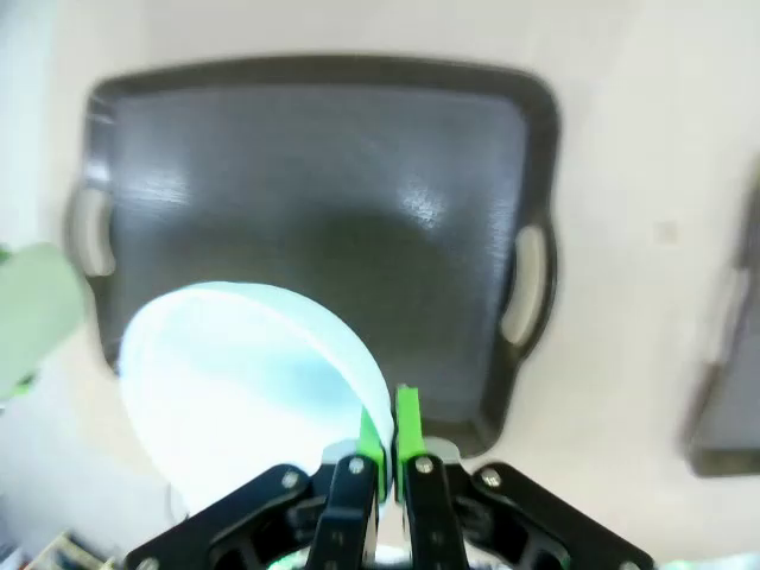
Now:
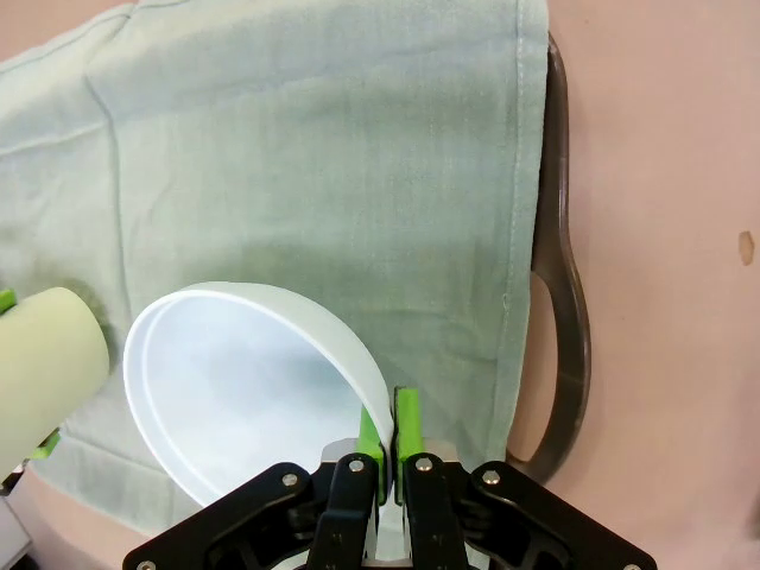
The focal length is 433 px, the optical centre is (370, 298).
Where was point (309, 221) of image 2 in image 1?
[419, 179]
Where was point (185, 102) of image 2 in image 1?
[343, 91]
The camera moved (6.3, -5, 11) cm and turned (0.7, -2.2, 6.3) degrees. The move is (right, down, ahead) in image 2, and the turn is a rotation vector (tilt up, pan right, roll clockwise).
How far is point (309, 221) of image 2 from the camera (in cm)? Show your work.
In image 1: (419, 179)
Lens distortion: small
With the camera's turn undone = (419, 179) rotated by (-0.7, 2.2, -6.3) degrees = (423, 179)
Disparity in x = 423 - 309 = 114 px
Pixels from centre = 423 - 370 = 53 px
Depth = (focal length * move right - pixels from centre * move ahead) / disparity = (433 * 6.3 - 53 * 11) / 114 = (2727.9 - 583) / 114 = 2144.9 / 114 = 18.8 cm
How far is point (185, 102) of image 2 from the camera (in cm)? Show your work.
In image 1: (343, 91)
Lens distortion: too large to triangulate
Depth by eye ~ 17.6 cm
